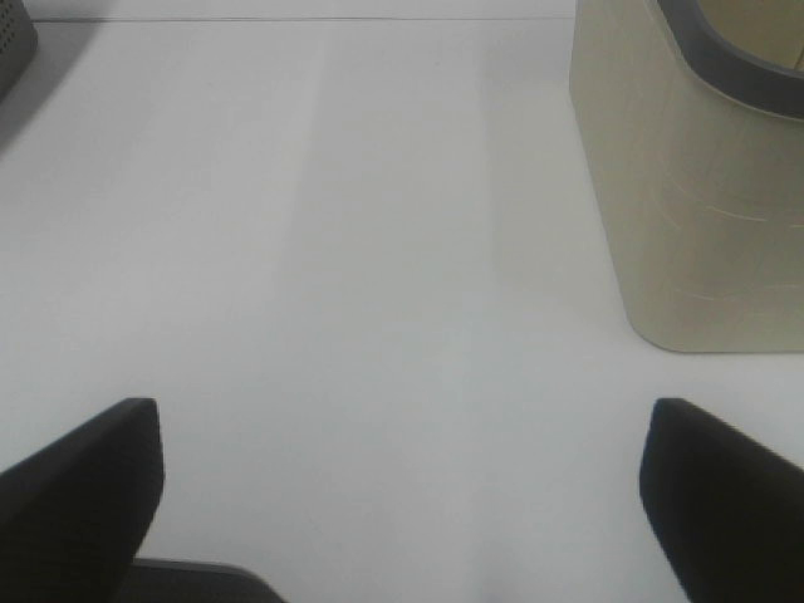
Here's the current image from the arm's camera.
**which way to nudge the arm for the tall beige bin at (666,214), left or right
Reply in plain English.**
In the photo, the tall beige bin at (666,214) is found to the right of the gripper.

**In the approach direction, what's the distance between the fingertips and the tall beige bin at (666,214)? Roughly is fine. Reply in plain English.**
The along-axis distance from the fingertips to the tall beige bin at (666,214) works out to 22 centimeters.

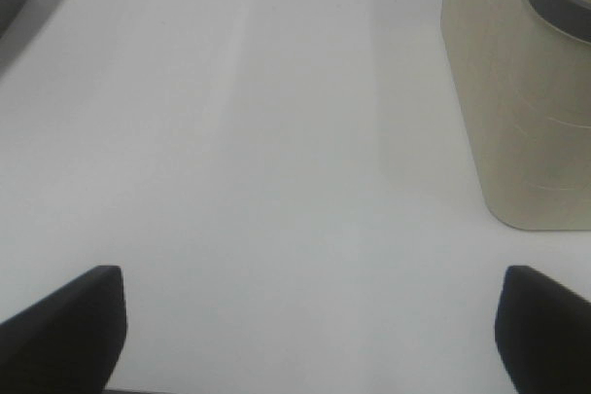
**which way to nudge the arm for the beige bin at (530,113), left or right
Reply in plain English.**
In the photo, the beige bin at (530,113) is found to the right of the gripper.

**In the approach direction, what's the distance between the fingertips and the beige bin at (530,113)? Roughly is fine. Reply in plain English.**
The along-axis distance from the fingertips to the beige bin at (530,113) works out to 21 centimeters.

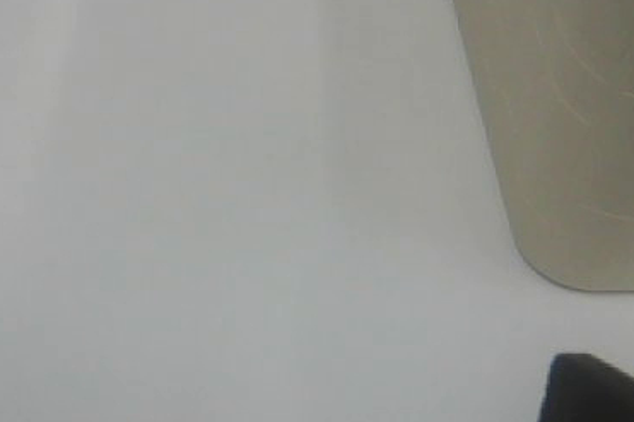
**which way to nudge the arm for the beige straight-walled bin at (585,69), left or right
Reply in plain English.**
In the photo, the beige straight-walled bin at (585,69) is found to the right of the gripper.

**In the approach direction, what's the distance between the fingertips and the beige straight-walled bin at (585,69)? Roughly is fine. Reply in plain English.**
The along-axis distance from the fingertips to the beige straight-walled bin at (585,69) works out to 21 centimeters.

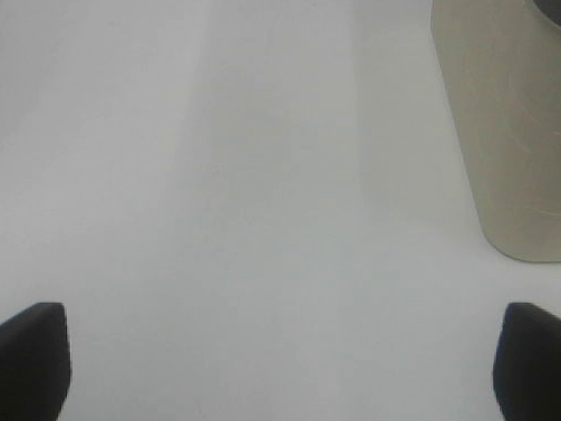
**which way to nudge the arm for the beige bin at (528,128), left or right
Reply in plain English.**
In the photo, the beige bin at (528,128) is found to the right of the gripper.

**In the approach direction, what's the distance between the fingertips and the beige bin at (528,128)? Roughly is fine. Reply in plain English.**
The along-axis distance from the fingertips to the beige bin at (528,128) works out to 21 centimeters.

